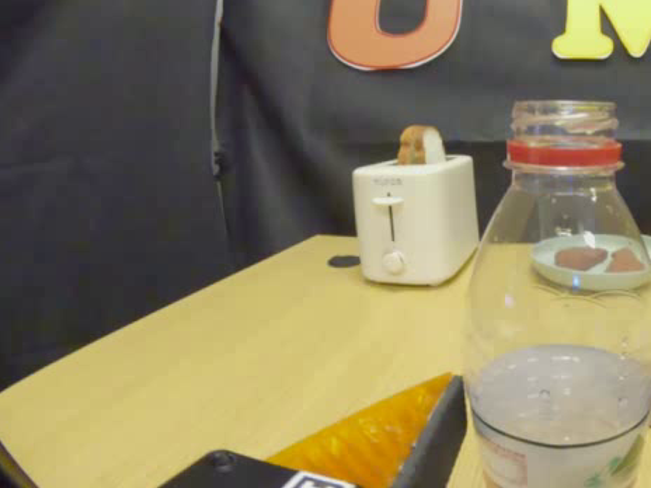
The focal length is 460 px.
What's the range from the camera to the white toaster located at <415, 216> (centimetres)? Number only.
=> 53.6
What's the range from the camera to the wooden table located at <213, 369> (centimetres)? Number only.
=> 42.8
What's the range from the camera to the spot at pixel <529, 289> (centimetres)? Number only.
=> 10.6
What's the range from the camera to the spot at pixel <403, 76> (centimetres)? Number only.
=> 81.0
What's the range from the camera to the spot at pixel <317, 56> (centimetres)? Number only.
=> 88.3
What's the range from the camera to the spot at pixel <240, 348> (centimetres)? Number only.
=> 46.5
